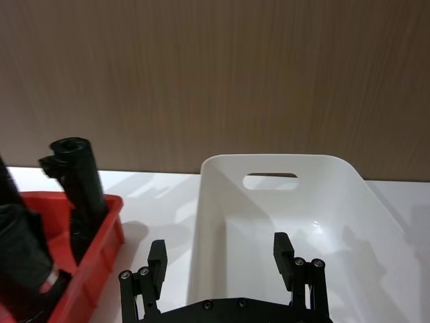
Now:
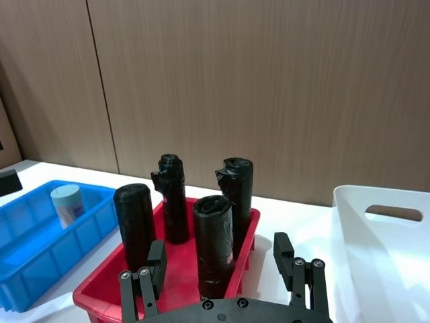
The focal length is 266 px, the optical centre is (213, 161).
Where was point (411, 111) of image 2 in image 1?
[287, 62]
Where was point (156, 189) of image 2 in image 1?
out of view
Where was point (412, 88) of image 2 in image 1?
[285, 34]
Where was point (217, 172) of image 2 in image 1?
[41, 161]
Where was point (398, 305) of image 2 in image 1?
[272, 280]
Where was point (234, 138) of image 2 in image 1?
[100, 106]
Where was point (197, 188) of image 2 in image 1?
hidden
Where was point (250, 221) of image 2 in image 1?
[106, 213]
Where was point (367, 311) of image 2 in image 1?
[240, 294]
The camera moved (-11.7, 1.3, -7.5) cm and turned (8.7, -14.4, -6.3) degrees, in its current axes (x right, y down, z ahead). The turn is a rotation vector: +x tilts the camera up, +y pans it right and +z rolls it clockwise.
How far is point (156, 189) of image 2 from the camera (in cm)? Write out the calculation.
In image 1: out of view, so can't triangulate
Depth by eye ≈ 43.3 cm
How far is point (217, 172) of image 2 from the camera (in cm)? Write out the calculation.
In image 1: (41, 161)
Lens distortion: small
Corrected for the turn = (41, 161) rotated by (-8.7, 14.4, 6.3) degrees = (122, 186)
Disparity in x = 122 − 217 = -95 px
Pixels from centre = 122 − 213 = -91 px
Depth = (focal length × move right − pixels from centre × move ahead) / disparity = (266 × (-11.7) − (-91) × (-7.5)) / (-95) = (-3112.2 − 682.5) / (-95) = -3794.7 / (-95) = 39.9 cm
